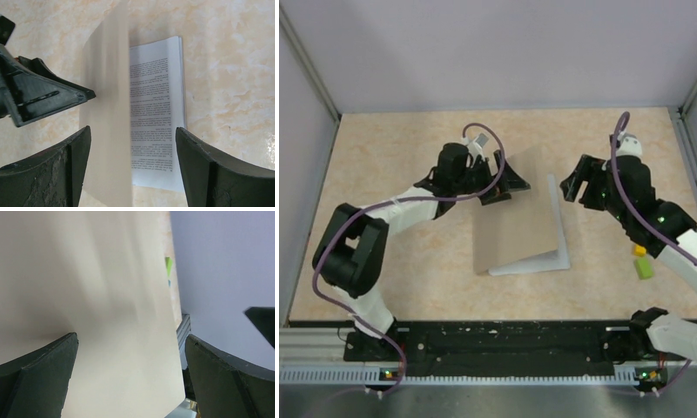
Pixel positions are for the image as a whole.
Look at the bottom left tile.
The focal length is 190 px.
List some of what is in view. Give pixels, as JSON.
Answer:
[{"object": "green block", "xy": [168, 265]}, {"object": "blurred folder cover", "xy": [73, 297]}]

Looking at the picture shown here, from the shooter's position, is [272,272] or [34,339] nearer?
[34,339]

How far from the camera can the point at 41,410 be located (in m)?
0.089

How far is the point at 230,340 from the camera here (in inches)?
30.07

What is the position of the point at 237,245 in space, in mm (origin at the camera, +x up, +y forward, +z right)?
(217, 598, 316)

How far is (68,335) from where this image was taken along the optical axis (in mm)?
135

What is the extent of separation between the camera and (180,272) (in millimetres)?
725

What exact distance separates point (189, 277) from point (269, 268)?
248 millimetres

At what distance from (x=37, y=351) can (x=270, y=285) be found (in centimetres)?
70.6

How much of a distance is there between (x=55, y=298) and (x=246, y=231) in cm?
62.4

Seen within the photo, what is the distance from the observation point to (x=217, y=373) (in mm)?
94

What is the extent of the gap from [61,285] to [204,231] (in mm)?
604

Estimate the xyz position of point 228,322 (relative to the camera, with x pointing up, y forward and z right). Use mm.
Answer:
(-33, 733, 351)

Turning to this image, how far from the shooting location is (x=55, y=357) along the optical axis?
0.345 feet

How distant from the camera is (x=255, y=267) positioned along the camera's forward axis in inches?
23.76

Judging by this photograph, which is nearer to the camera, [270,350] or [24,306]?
[24,306]

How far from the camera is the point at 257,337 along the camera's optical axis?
2.308ft

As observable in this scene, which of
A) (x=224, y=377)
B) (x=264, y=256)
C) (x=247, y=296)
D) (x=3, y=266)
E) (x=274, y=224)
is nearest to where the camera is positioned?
(x=224, y=377)
